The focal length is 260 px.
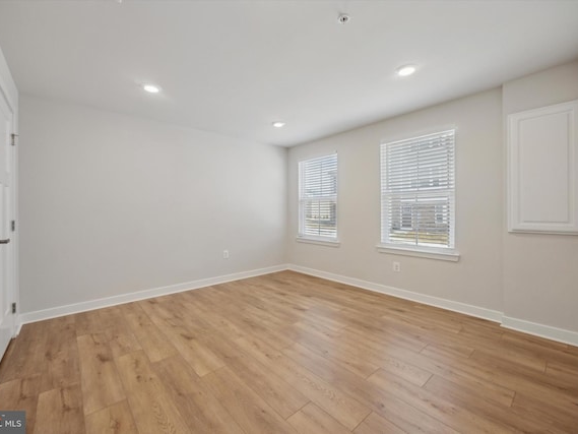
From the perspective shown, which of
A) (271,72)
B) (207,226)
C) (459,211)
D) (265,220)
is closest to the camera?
(271,72)

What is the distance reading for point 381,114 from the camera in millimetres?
3451

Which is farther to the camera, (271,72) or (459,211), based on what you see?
(459,211)

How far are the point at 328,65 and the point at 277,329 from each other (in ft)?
8.31

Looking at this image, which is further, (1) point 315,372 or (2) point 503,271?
(2) point 503,271

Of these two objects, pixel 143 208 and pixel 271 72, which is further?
pixel 143 208

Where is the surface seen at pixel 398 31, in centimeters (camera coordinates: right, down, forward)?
(78, -134, 187)

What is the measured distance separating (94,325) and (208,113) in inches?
109

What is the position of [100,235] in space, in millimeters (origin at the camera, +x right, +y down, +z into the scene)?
(-2375, 229, 3121)

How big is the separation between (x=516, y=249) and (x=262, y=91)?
3028 millimetres

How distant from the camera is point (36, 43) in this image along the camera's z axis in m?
1.86

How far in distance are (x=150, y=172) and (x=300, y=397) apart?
3.26m

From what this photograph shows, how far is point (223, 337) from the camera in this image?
7.78ft

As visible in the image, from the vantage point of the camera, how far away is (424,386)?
1752 millimetres

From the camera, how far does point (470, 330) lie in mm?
2570

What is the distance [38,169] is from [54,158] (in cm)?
20

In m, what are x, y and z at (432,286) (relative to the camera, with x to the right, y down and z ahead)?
(1.77, 0.86, 3.25)

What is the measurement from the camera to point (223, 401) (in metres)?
1.57

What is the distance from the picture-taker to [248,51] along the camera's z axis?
2055 millimetres

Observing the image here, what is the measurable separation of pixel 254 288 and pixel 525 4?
391 cm

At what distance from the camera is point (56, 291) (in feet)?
9.24

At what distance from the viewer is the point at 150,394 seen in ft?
5.29

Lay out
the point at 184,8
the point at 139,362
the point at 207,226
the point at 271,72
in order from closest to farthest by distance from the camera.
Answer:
the point at 184,8
the point at 139,362
the point at 271,72
the point at 207,226
